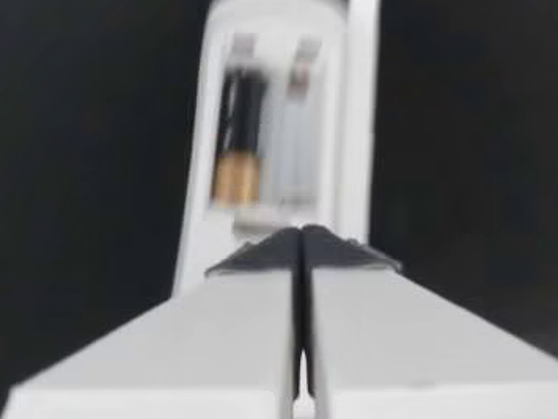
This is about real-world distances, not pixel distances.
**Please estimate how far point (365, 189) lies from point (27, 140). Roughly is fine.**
about 4 in

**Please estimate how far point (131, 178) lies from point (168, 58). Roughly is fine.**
about 2 in

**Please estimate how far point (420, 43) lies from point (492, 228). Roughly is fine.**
about 3 in

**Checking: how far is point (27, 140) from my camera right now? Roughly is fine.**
about 13 in

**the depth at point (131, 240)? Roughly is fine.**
about 12 in

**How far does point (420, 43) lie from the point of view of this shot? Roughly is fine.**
about 13 in

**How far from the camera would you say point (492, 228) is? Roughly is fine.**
about 12 in

